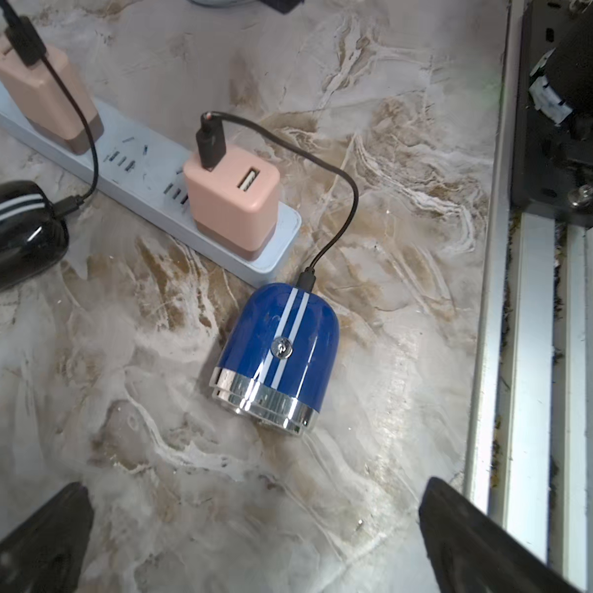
Which is closer to the gripper's fingertips, the grey power strip at [140, 159] or the blue electric shaver at [275, 365]?
The blue electric shaver.
